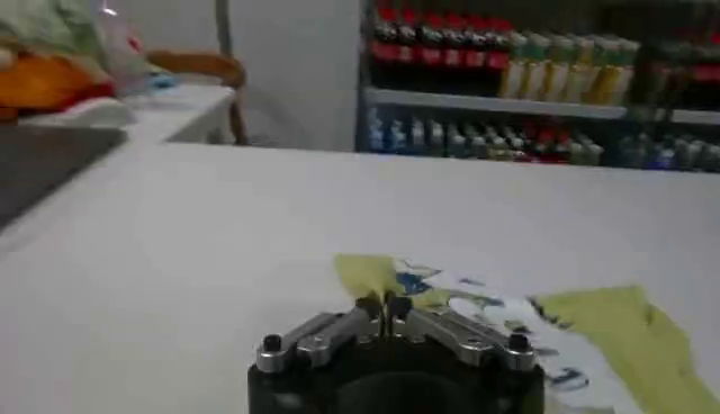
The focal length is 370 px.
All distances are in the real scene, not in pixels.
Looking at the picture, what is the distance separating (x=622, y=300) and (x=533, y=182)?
242mm

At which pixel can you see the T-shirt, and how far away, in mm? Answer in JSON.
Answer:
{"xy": [608, 327], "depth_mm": 297}

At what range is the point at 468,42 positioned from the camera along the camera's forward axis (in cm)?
118.7

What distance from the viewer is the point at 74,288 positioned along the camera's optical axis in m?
0.309

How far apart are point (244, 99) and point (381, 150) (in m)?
0.889

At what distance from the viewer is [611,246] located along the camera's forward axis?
40.5 centimetres

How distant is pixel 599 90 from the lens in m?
1.254

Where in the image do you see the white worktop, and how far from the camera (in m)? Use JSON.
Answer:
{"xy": [282, 225], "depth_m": 0.407}

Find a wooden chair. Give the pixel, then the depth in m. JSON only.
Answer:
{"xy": [208, 71], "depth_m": 1.509}

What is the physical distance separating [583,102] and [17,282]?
148.2 cm

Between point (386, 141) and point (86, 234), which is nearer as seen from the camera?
point (86, 234)

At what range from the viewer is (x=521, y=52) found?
119.9 cm

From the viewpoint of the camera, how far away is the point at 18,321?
0.276 meters

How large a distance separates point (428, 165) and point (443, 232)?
0.588ft

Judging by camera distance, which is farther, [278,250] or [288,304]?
[278,250]

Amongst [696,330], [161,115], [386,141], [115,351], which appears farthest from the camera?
[386,141]

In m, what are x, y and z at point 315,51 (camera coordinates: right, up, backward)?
(-0.210, 0.739, -1.705)

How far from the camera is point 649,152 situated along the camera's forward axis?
123.6 cm

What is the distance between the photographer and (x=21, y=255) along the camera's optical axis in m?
0.340

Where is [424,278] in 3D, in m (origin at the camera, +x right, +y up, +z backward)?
(0.059, -0.062, -0.344)

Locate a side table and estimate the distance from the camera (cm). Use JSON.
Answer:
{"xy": [170, 107], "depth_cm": 76.2}
